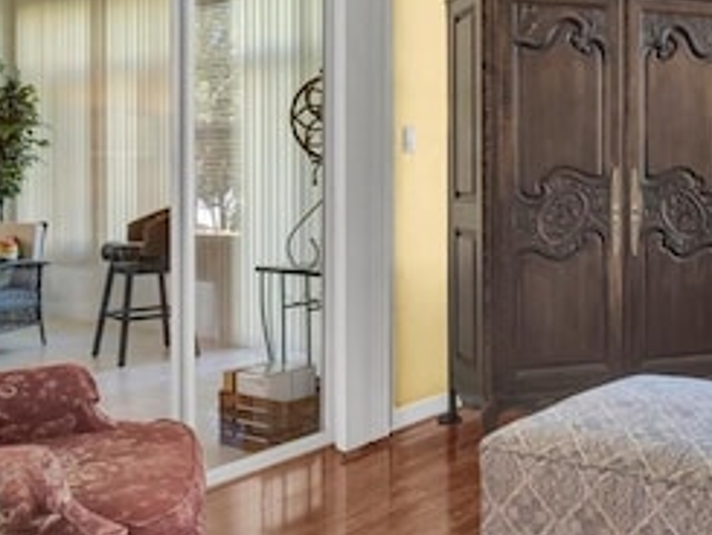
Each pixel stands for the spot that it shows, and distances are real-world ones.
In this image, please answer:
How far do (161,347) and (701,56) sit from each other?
87.9 inches

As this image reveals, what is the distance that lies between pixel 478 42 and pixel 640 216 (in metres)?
0.90

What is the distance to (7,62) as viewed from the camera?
111 inches

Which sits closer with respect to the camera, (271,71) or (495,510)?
(495,510)

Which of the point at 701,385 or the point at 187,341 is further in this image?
the point at 187,341

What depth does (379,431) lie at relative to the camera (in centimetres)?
375

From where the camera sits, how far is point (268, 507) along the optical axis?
10.2ft

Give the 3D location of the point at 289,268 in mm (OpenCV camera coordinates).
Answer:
(-233, -4, 3631)

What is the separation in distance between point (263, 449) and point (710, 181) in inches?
77.2

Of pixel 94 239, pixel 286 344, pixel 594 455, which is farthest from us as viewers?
pixel 286 344

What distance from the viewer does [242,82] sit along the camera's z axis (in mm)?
3393

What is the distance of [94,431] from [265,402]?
1363 millimetres

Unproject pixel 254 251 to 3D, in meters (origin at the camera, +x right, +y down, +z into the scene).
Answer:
(-0.35, -0.07, 3.51)

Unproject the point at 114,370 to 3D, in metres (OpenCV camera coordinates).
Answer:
(-0.74, 0.32, 3.19)

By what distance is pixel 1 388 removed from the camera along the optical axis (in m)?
2.20

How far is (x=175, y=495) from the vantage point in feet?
6.11

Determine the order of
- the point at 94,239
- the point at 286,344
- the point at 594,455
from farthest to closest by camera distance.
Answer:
the point at 286,344 → the point at 94,239 → the point at 594,455

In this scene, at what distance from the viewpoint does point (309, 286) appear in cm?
367

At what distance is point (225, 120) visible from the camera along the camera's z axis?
3.36 meters

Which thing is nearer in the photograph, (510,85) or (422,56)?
(510,85)

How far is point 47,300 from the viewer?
9.91 ft

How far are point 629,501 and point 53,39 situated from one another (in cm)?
213

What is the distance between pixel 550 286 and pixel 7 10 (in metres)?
1.95
